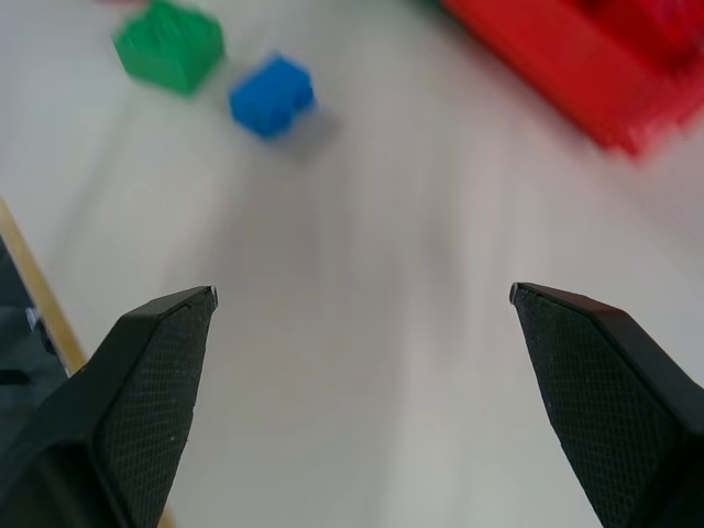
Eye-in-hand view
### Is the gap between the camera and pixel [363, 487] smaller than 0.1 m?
No

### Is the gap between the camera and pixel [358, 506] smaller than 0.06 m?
No

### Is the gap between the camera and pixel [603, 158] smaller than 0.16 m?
No

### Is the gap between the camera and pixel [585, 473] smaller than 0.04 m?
No

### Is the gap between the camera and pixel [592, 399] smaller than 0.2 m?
Yes

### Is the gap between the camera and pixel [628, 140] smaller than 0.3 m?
Yes

